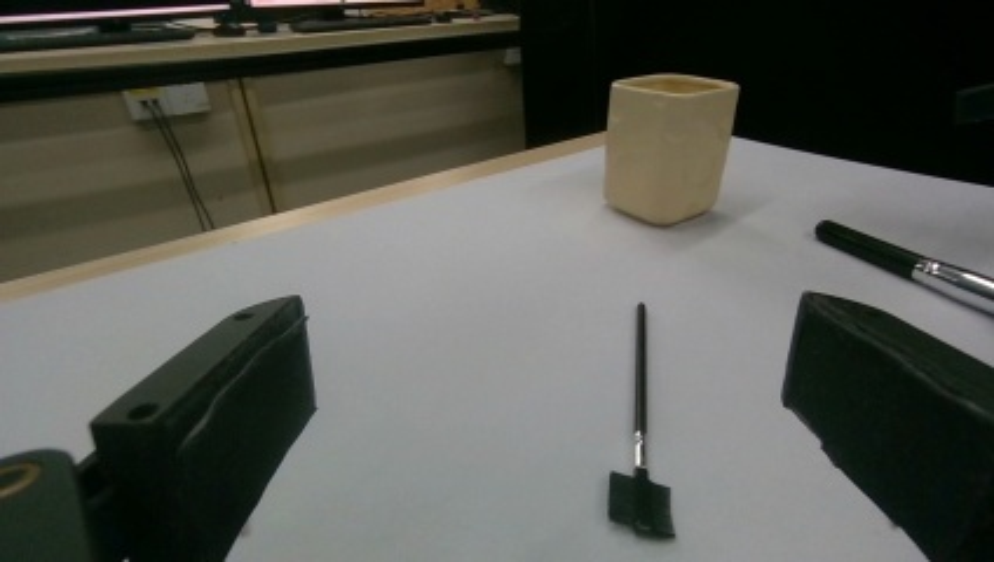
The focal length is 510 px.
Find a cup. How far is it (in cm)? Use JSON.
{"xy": [671, 111], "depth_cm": 37.7}
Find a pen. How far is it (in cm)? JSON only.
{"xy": [962, 284], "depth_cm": 32.0}
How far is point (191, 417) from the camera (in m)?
0.061
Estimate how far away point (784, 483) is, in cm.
21.1
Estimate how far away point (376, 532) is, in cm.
19.6
